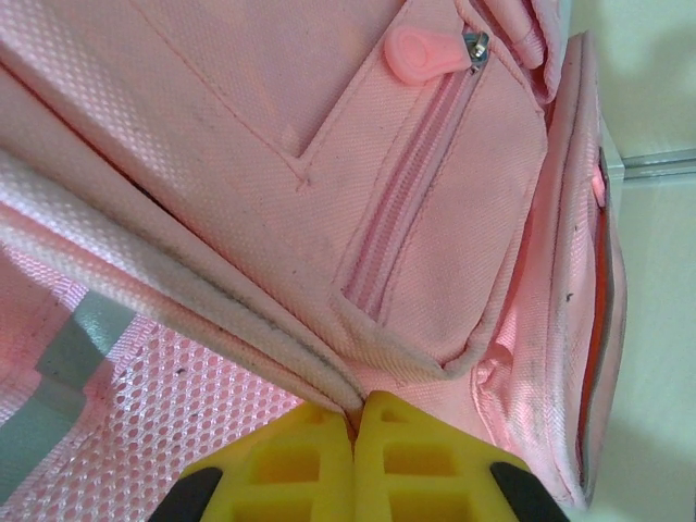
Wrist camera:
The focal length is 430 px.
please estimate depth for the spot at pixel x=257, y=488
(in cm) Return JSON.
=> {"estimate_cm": 5.9}
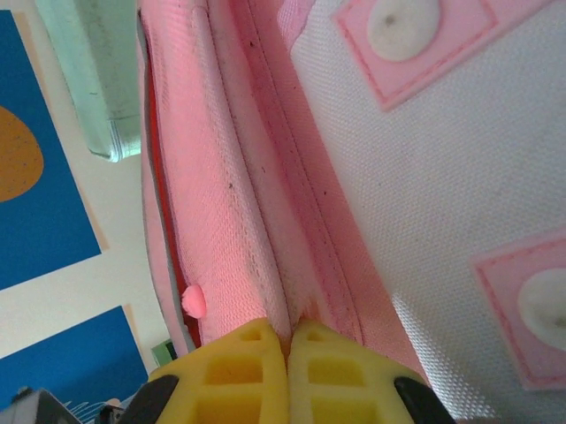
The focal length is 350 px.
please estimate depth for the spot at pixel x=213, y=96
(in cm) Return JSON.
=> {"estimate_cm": 9.6}
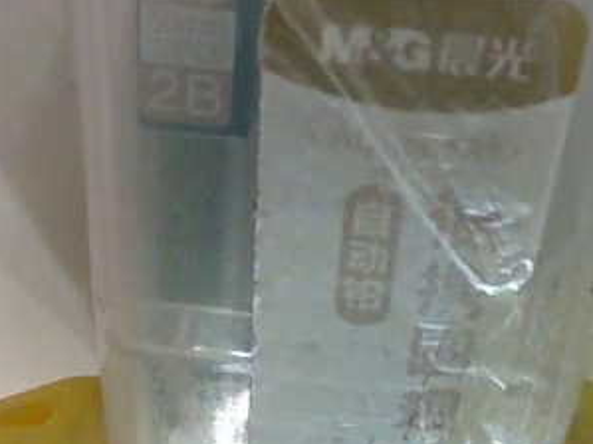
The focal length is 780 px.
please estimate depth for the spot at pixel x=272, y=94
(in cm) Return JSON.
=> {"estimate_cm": 6.4}
